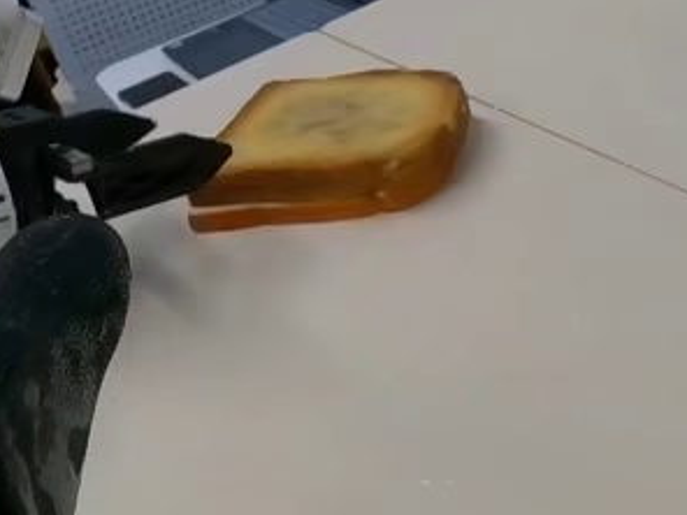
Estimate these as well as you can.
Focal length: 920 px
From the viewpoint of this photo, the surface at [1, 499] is 7.0 cm away.
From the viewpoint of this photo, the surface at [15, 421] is 7.1 cm away.
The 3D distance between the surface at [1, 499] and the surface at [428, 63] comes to 55.3 cm.
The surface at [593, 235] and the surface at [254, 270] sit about 16.0 cm from each other.
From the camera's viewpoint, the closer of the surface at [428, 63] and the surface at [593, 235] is the surface at [593, 235].
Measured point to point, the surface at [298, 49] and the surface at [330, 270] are 30.7 cm apart.
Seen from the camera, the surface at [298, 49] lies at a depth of 68.5 cm.
